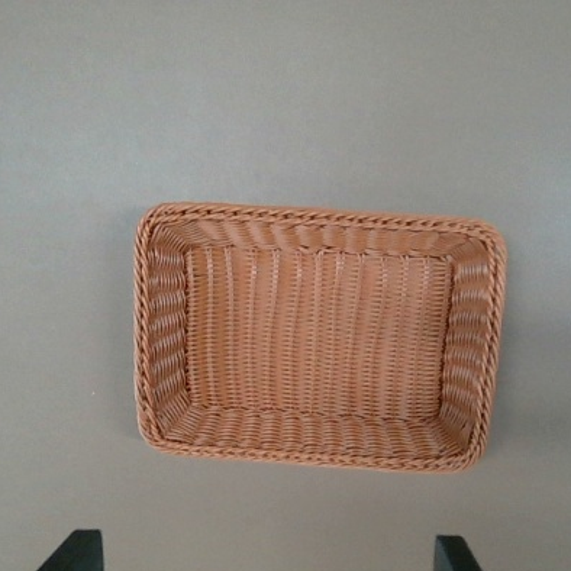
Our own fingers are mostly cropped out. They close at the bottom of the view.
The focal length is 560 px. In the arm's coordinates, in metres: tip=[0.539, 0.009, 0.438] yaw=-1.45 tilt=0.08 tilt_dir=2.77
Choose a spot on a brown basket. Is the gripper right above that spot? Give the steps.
Brown basket: pixel (307, 336)
Where the gripper would land: (310, 348)
Error right in the picture ~ -0.002 m
Error up in the picture ~ 0.012 m
Picture right, in the arm's axes = (cos(yaw), sin(yaw)) = (cos(-1.45), sin(-1.45)) = (0.121, -0.993)
Picture up, in the arm's axes = (-sin(yaw), cos(yaw)) = (0.993, 0.121)
Move = error right * picture right + error up * picture up = -0.002 * (0.121, -0.993) + 0.012 * (0.993, 0.121) = (0.012, 0.003) m
Target = tip + move = (0.539, 0.009) + (0.012, 0.003) = (0.551, 0.012) m
Distance to move = sqrt(0.012**2 + 0.003**2) = 0.012 m
Lined up (within 0.02 m)? 0.012 < 0.02, so yes
